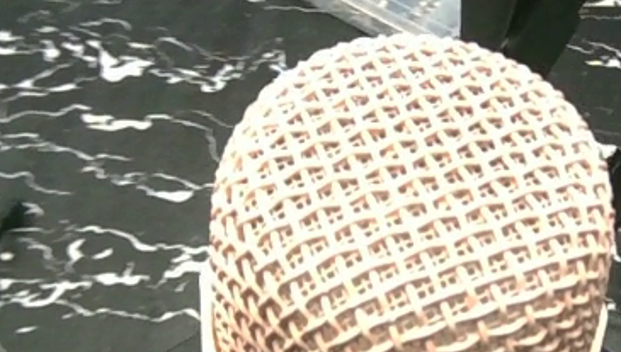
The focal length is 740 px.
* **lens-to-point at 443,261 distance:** 3 inches.
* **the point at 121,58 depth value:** 25 inches.
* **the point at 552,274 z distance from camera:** 3 inches.
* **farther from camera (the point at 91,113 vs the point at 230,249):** The point at 91,113.
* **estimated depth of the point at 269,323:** 3 inches.
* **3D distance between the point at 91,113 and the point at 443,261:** 22 inches.
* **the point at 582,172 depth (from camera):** 3 inches.
